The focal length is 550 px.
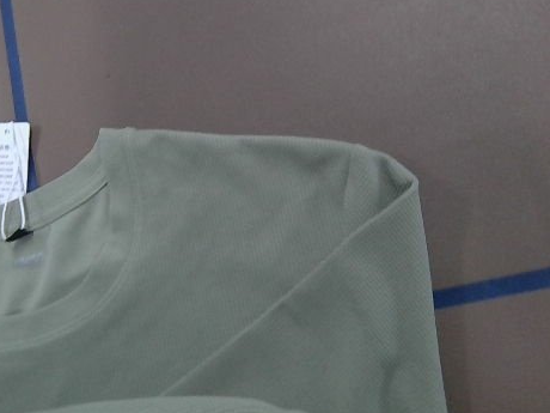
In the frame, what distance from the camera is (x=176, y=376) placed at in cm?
33.6

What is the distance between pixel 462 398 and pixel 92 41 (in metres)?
0.319

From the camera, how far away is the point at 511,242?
0.300 m

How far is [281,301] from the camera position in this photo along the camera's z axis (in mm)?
324

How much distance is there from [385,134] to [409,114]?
0.017m

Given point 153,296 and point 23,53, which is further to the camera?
point 23,53

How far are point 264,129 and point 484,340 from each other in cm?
16.7

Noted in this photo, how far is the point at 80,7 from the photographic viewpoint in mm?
378

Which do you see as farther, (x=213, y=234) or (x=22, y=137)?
(x=22, y=137)

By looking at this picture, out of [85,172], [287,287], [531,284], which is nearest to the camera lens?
[531,284]

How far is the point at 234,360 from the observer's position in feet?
1.072

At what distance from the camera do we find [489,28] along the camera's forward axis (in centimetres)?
31.1

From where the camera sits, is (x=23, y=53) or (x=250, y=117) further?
(x=23, y=53)

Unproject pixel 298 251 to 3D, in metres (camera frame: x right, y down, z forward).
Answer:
(0.013, 0.026, 0.325)

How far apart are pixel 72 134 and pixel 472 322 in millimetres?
275

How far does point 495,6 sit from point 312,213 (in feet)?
0.505

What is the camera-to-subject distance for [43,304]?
0.363 m

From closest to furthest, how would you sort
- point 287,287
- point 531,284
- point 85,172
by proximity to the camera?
point 531,284, point 287,287, point 85,172

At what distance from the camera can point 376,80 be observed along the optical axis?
324mm

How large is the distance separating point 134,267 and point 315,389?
132mm

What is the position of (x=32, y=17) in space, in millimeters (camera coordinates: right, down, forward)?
(-178, -139, 388)

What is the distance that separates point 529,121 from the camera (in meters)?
0.302

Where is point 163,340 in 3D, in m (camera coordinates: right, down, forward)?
(-0.069, 0.082, 0.340)
